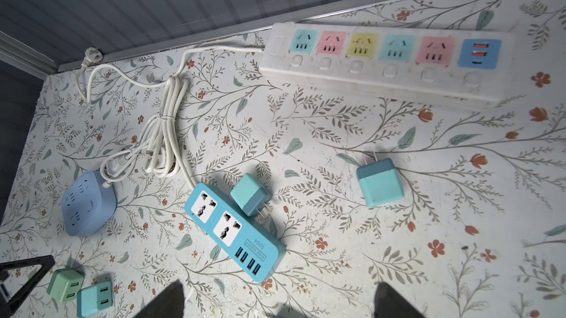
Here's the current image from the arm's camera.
> Once the picture is given a quarter turn to the left, is the blue power strip located at (243, 239) positioned lower or higher than the white power strip located at (445, 67)?
lower
> To move the white power strip located at (445, 67) off the picture by the shortest route, should it be slid right or left?
right
> Taking x as the pixel column, increasing rightward, which object would argmin over x return: the teal plug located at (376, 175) or the blue power strip located at (243, 239)?
the blue power strip
> After turning this image 90 degrees to the left, is the teal plug in the top or bottom half?
top
> In a top-to-bottom list of what's in the photo, would the blue power strip located at (243, 239) be placed ahead of the teal plug?
no
